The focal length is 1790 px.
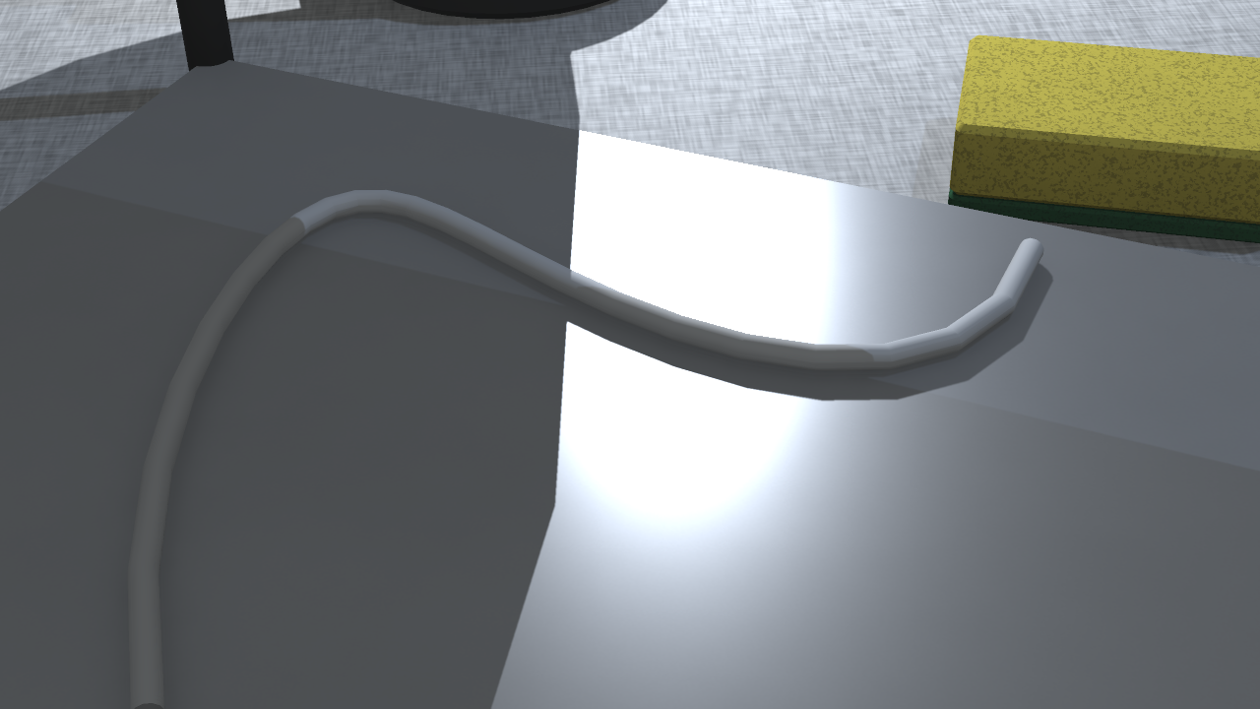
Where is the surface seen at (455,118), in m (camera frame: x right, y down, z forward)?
(-0.056, -0.075, 0.571)

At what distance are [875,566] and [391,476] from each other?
0.384 feet

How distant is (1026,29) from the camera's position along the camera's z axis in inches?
25.51

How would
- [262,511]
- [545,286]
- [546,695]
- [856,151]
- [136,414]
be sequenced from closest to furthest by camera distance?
[546,695]
[262,511]
[136,414]
[545,286]
[856,151]

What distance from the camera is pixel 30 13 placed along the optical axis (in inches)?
26.52

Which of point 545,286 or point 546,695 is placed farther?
point 545,286

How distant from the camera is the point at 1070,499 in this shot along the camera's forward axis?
41.7cm

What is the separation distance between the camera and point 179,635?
0.386m

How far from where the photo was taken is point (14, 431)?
44.5 cm

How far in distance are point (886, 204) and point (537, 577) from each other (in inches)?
7.22

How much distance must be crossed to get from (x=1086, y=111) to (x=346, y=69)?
257 millimetres

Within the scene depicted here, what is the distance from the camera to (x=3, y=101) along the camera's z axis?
2.024ft

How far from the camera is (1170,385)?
0.451 metres

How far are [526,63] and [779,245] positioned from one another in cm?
16.5

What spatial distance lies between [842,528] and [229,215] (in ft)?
0.715

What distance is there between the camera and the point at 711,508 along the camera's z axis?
0.417 m

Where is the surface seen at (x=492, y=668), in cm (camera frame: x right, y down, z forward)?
(-2.9, 6.6, 37.7)

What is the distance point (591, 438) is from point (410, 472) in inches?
1.76

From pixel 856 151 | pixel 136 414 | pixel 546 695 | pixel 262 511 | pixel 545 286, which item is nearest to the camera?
pixel 546 695

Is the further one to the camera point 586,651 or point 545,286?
point 545,286

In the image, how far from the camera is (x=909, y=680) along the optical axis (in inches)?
14.64

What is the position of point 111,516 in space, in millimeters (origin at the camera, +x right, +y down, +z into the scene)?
(-121, 38, 418)
